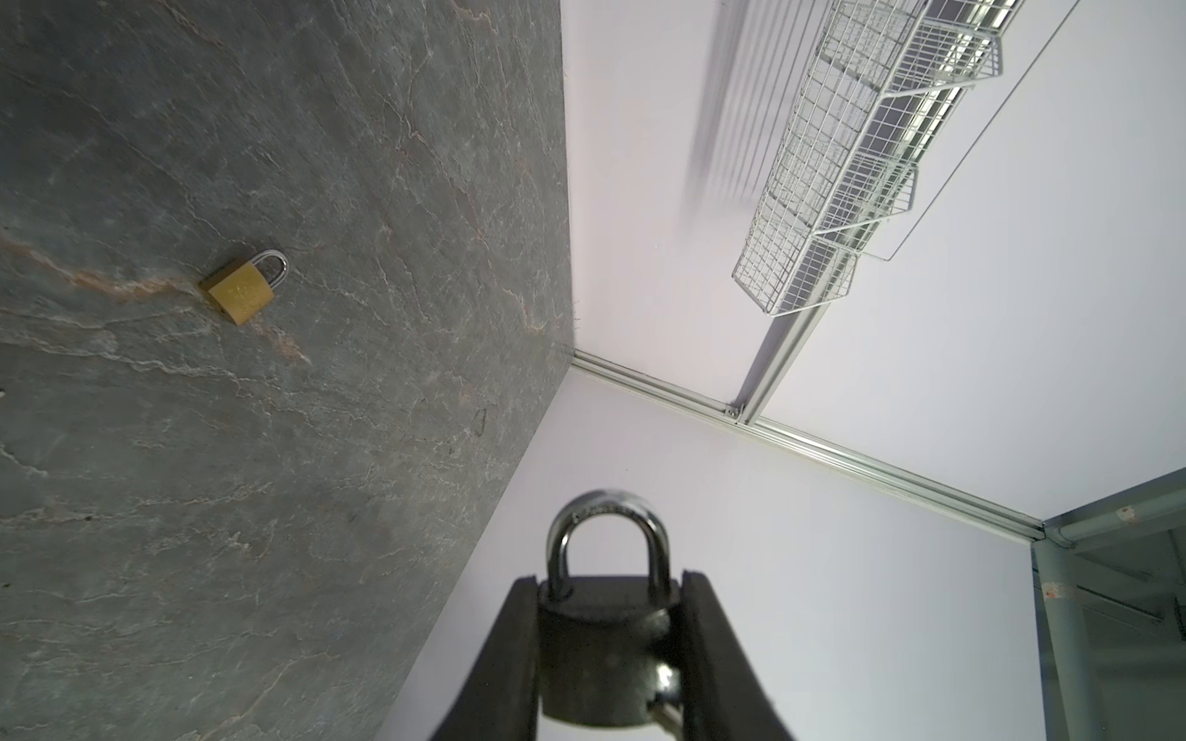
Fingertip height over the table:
236 mm
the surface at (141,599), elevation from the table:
0 mm
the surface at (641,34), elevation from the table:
79 mm
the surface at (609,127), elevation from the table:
47 mm
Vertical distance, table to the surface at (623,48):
59 mm
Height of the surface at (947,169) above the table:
421 mm
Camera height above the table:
239 mm
